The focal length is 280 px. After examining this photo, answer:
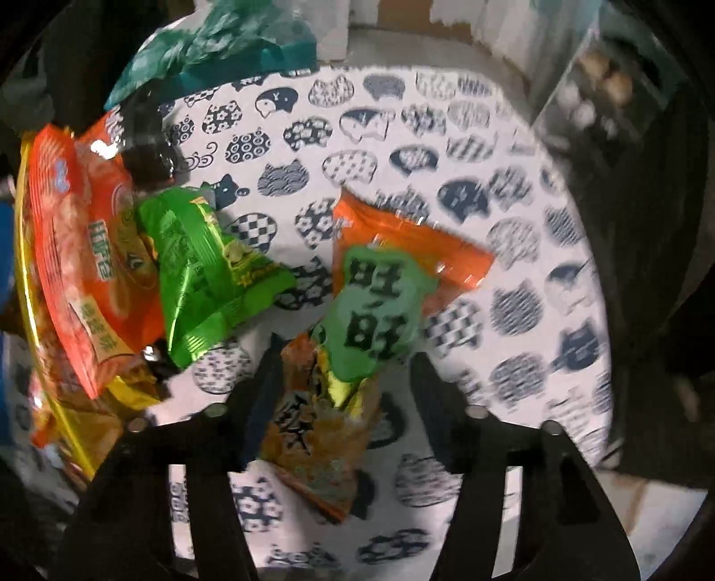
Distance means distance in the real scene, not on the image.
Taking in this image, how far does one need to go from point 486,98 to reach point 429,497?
333 millimetres

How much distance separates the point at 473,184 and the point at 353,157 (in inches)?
3.79

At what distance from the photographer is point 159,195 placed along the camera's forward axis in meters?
0.14

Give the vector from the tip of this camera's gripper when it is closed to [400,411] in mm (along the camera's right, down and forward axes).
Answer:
(30, 34, 17)

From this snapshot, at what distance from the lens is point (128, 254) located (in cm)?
11.7

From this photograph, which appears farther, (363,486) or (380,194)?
(380,194)

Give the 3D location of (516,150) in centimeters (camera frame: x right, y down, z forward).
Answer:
(14.7, -12.0, 18.3)

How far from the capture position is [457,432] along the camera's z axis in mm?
68

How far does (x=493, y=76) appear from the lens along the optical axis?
2.804ft

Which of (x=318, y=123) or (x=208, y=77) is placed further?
(x=208, y=77)

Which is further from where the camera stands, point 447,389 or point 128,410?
point 128,410

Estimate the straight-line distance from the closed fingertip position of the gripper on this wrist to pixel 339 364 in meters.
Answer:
0.03

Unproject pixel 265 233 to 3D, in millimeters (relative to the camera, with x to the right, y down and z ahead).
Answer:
(-56, -39, 184)

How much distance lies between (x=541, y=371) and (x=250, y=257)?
193 millimetres

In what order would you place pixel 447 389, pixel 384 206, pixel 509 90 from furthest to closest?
pixel 509 90 → pixel 384 206 → pixel 447 389

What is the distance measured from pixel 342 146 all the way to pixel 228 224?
109 mm

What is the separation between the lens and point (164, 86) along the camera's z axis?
24.3 cm

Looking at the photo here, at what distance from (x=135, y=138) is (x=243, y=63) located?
238mm

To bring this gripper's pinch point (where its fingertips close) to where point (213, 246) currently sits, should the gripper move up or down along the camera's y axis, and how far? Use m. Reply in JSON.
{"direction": "up", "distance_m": 0.058}

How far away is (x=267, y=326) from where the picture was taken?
164 millimetres

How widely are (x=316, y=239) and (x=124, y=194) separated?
13.3cm

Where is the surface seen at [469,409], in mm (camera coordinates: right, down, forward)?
(39, 38, 75)

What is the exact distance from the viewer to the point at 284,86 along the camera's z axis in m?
0.20

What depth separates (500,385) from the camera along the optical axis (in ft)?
0.48

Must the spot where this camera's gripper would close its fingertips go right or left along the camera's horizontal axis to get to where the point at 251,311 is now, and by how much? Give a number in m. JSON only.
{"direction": "left", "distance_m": 0.050}

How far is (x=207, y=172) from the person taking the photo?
196 millimetres

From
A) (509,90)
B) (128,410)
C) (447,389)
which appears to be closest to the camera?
(447,389)
